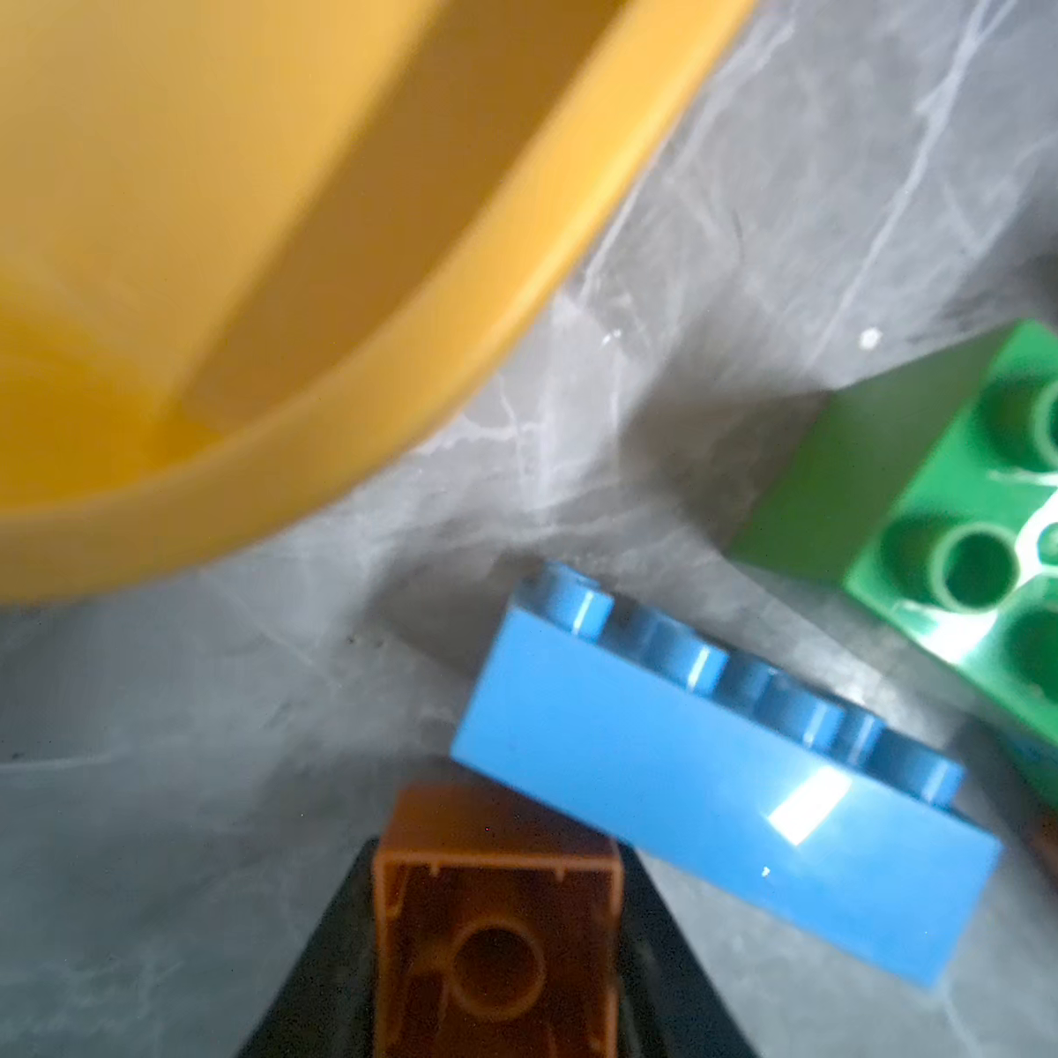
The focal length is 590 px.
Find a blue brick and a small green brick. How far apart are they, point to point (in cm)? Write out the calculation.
Blue brick: pixel (649, 729), depth ≈ 7.2 cm
Small green brick: pixel (1002, 501), depth ≈ 6.1 cm
Difference across the image ≈ 4.2 cm
Depth difference = 7.2 - 6.1 = 1.1 cm
Total distance = √(difference across the image² + depth difference²) = √(4.2² + 1.1²) = 4.3 cm
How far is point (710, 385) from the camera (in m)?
0.10
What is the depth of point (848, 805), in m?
0.07
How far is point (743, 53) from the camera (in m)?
0.10
